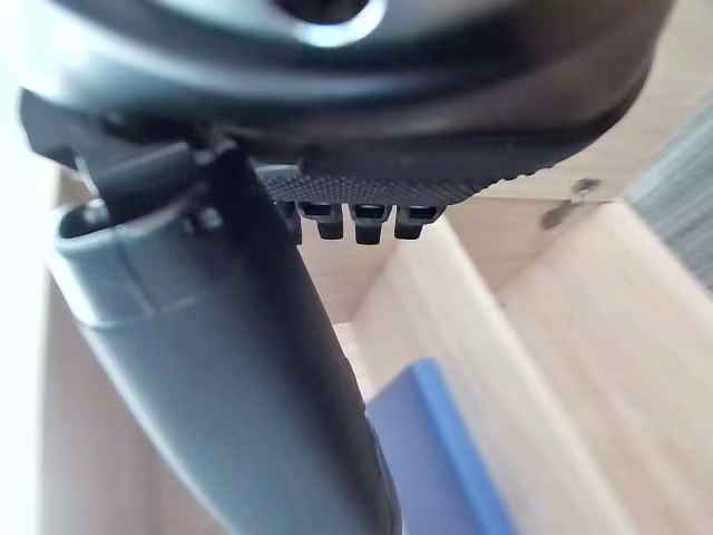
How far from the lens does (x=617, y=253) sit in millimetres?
500

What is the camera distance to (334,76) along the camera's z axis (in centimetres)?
4.5

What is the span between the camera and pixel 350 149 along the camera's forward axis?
5.7 centimetres

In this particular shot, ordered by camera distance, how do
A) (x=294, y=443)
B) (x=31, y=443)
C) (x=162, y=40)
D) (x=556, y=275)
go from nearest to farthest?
(x=162, y=40)
(x=294, y=443)
(x=31, y=443)
(x=556, y=275)

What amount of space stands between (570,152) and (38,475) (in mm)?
260

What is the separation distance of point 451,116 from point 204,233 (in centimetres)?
4.1

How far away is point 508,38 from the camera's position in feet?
0.143

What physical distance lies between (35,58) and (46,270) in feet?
0.771

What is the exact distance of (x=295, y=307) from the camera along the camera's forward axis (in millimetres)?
63

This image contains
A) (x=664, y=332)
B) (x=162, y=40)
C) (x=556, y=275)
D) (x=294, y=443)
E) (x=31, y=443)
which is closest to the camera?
(x=162, y=40)

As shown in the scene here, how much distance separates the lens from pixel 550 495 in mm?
242

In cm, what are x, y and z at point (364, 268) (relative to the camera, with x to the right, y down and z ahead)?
(0.2, -0.2, 46.0)

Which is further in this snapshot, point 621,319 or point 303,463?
point 621,319

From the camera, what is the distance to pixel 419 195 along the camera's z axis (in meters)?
0.077

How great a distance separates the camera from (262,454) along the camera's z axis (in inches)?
2.46

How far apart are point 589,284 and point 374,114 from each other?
603 mm

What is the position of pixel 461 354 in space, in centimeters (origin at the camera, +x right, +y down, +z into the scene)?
(9.3, 8.1, 31.8)

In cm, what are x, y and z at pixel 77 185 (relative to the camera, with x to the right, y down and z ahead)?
(-21.6, -6.3, 25.3)

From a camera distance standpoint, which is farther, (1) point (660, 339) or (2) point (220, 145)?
(1) point (660, 339)

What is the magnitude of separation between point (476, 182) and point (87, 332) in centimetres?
7.3

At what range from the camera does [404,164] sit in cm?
6.1

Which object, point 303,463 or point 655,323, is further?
point 655,323

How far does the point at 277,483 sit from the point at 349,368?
0.091ft
